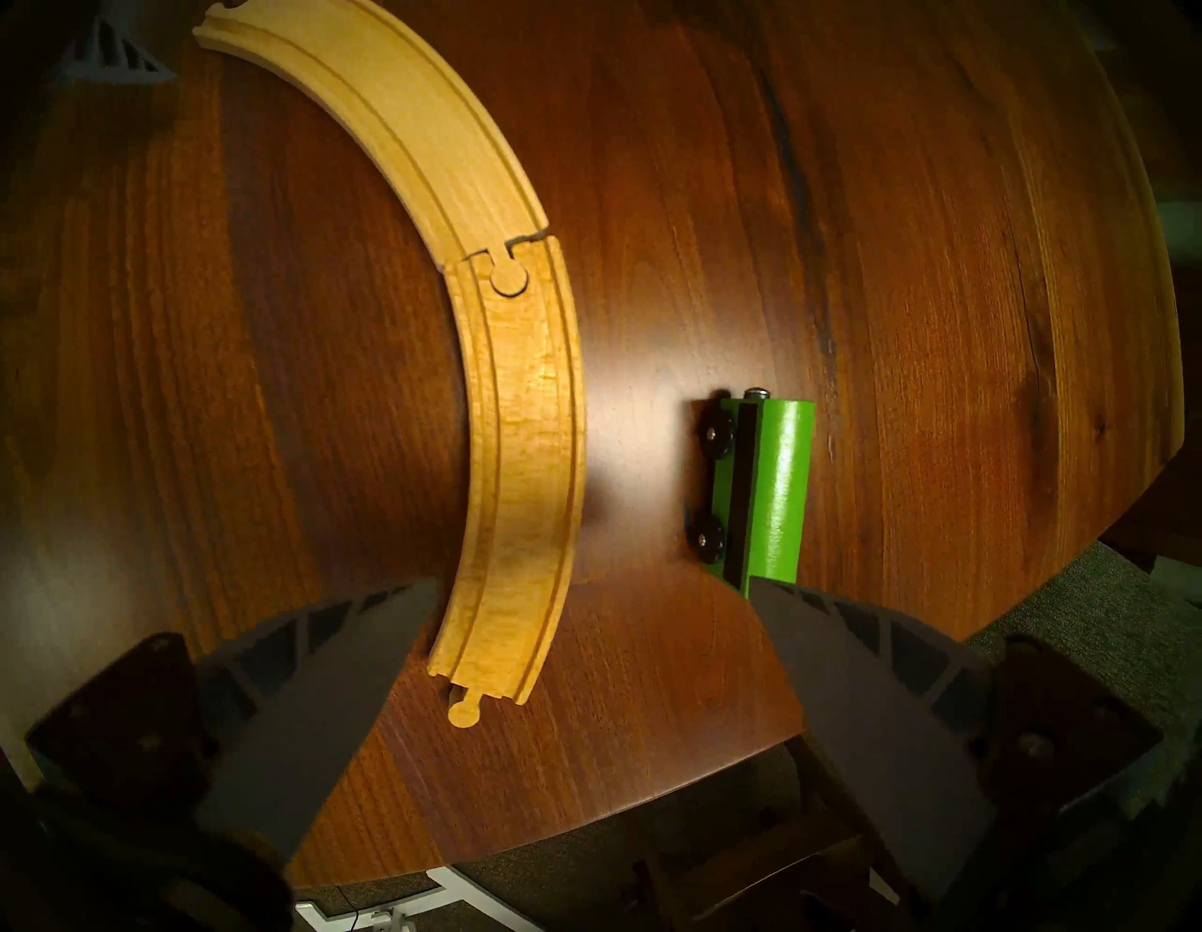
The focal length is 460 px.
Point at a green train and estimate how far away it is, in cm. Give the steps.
Pixel: (757, 438)
Edge pixels: (713, 488), (805, 498)
Size in the image = √((805 - 713)² + (498 - 488)²) = 93 px
True size ≈ 3.4 cm
Depth = focal length × true size / size in the image = 460 × 3.4 / 93 = 16.8 cm
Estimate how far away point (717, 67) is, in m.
0.17
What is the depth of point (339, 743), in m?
0.07
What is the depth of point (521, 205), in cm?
14.6
